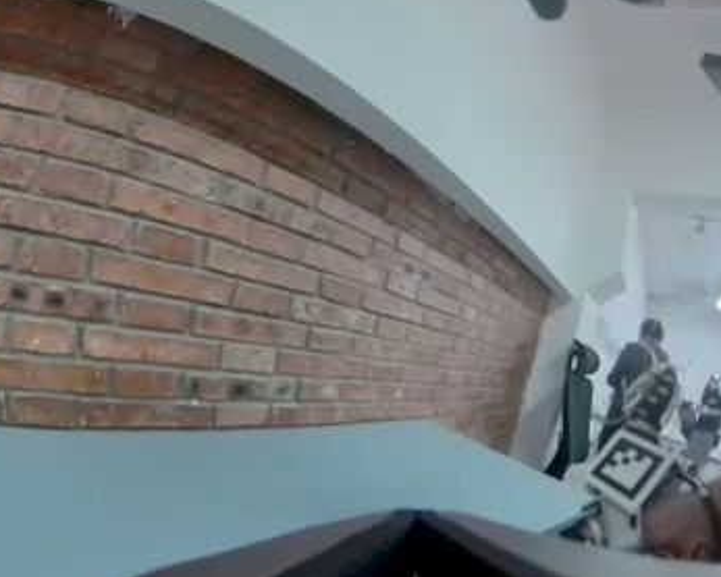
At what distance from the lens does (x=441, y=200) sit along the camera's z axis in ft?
2.955

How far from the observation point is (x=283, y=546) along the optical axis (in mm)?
69

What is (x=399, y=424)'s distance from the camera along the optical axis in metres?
0.826

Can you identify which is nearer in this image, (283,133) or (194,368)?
(194,368)

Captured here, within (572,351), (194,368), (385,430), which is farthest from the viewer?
(572,351)

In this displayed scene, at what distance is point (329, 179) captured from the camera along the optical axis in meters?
0.676

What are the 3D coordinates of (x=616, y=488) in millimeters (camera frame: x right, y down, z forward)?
(211, 158, 174)

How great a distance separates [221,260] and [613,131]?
220.1 cm

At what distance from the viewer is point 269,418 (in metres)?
0.615

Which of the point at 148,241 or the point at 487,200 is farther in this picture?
the point at 487,200

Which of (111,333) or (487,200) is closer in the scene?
(111,333)

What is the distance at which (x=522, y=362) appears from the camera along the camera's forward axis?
54.80 inches

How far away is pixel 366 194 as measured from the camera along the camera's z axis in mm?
738

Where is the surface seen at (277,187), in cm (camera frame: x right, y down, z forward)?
(-15.8, -19.3, 61.0)

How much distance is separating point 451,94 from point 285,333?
64.8 centimetres

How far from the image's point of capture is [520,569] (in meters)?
0.049

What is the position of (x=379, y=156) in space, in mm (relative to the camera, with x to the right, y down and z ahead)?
(39, -313, 750)

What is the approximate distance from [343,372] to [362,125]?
0.539 meters

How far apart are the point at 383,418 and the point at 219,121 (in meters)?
0.775

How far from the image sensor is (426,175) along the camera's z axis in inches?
30.15

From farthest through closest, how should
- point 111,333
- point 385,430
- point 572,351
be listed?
point 572,351 > point 385,430 > point 111,333

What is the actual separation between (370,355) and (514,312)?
81.0cm

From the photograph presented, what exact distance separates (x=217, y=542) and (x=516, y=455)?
1587 millimetres
